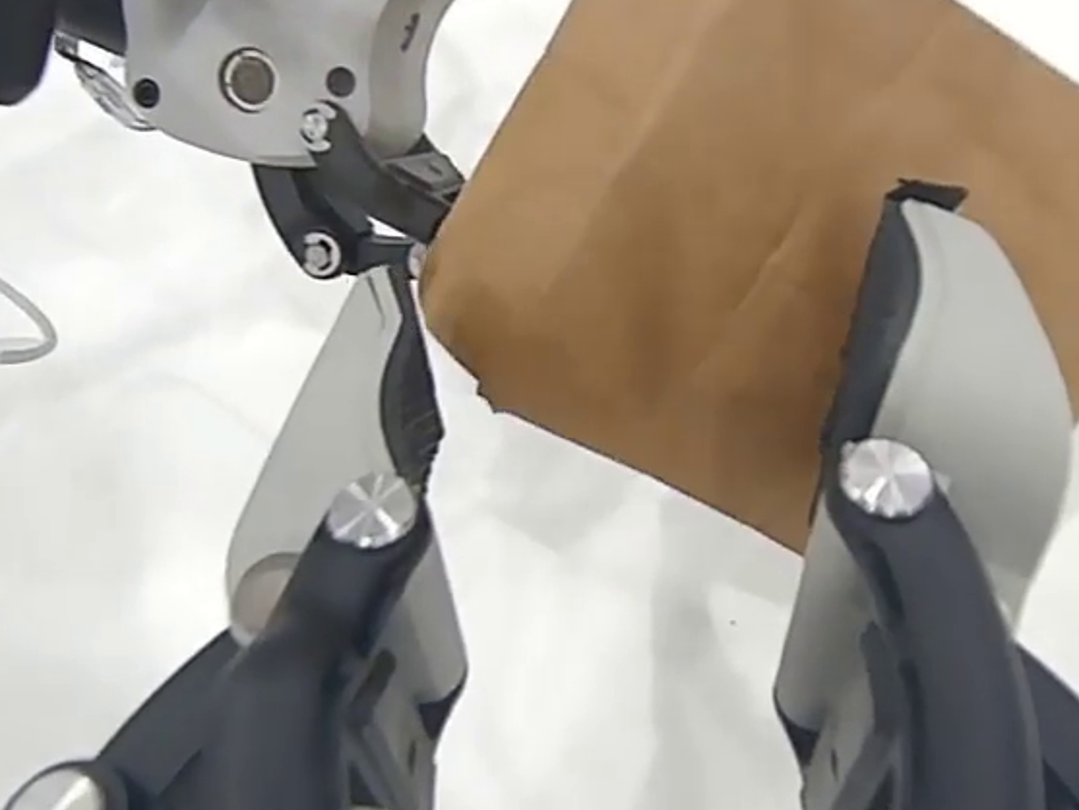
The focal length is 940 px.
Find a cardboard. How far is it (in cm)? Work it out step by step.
Pixel: (642, 274)
Edges: (654, 477), (971, 13)
Apparent span = √((971 - 654)² + (477 - 13)²) = 562 px
Physical span ≈ 8.8 cm
Distance = focal length · physical span / apparent span = 940 · 8.8 / 562 = 14.7 cm
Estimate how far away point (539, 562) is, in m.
0.272
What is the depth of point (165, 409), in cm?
33.4
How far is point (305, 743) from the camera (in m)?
0.069
